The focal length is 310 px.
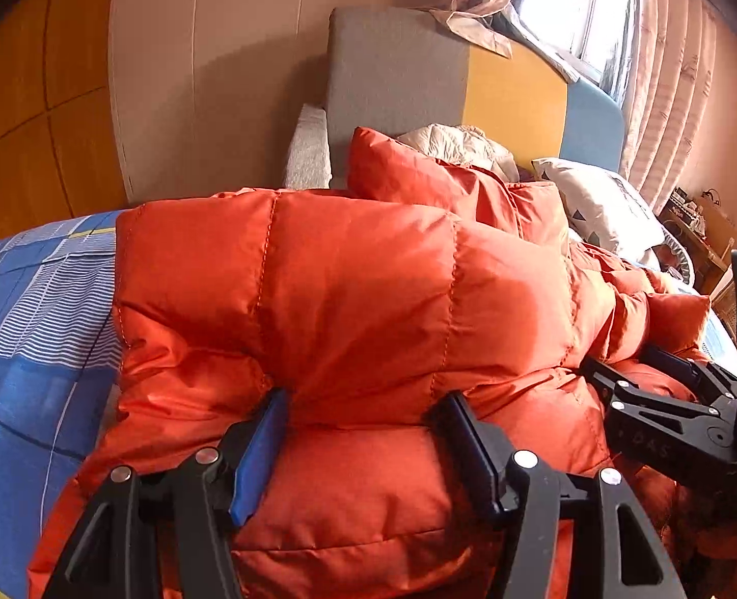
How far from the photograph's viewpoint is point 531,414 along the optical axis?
0.104m

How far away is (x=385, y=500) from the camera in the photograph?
7.4 centimetres

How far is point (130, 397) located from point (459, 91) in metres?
0.949

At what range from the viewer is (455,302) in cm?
10.9

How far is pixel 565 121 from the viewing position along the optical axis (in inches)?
30.40

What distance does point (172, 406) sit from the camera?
0.293 feet

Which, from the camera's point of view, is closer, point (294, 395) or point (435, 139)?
point (294, 395)

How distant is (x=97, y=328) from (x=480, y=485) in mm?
217

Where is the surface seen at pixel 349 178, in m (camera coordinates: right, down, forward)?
(-0.014, -0.091, 0.225)

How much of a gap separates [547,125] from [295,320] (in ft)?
3.505

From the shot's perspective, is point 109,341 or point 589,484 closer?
point 589,484

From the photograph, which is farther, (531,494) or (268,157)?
(268,157)

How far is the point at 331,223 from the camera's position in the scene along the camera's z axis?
4.39 inches

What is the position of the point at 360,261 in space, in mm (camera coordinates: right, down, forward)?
(-3, -13, 107)

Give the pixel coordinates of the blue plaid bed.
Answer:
[17, 367]

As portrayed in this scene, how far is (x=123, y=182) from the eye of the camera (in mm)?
1064

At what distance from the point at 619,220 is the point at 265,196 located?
0.786 metres

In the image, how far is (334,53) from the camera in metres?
0.640
